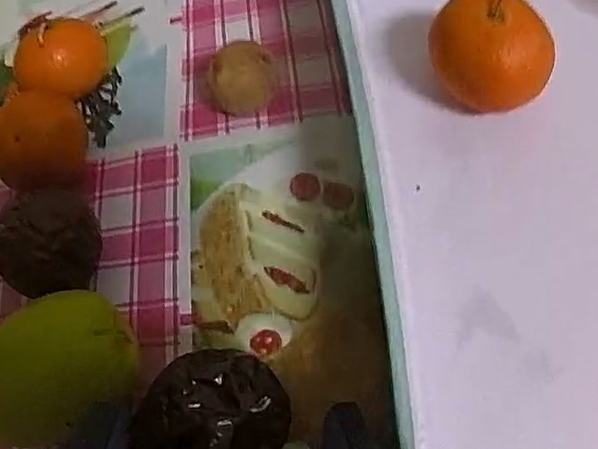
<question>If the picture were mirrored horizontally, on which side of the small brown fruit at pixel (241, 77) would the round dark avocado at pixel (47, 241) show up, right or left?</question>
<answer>right</answer>
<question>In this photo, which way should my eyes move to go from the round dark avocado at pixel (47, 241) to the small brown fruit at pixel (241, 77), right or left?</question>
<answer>right</answer>
